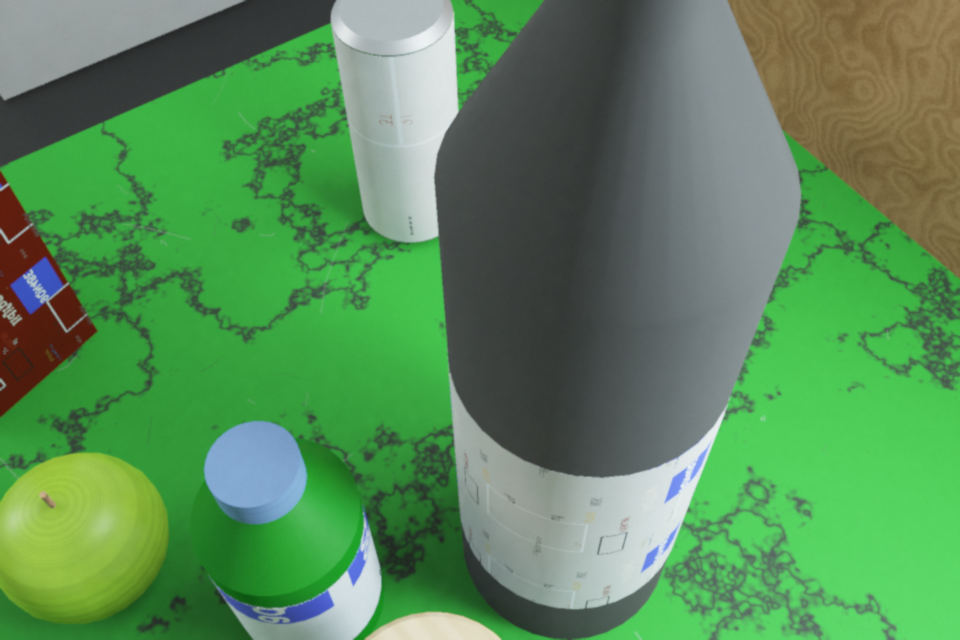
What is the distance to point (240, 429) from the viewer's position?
1.054 ft

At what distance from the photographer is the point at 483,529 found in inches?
13.88

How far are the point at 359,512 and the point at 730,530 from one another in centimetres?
17.7

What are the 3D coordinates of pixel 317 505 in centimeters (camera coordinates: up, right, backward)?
(-6.1, -5.4, -33.0)

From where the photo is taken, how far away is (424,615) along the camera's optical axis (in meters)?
0.316

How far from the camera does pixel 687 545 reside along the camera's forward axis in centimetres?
43.0

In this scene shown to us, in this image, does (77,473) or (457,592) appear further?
(457,592)

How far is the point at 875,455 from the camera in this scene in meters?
0.453

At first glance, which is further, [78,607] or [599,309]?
[78,607]

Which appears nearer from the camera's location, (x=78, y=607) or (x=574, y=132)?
(x=574, y=132)

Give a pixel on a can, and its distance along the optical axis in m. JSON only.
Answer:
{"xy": [397, 105], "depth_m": 0.440}

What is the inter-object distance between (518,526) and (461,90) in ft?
1.101

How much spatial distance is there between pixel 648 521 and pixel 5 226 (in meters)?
0.290

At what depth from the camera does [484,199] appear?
0.720ft

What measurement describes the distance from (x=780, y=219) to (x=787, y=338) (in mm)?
281

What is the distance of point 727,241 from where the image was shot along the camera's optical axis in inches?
8.37

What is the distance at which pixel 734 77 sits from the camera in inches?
7.88

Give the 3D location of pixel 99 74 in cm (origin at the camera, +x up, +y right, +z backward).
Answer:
(42.9, -66.6, -174.1)
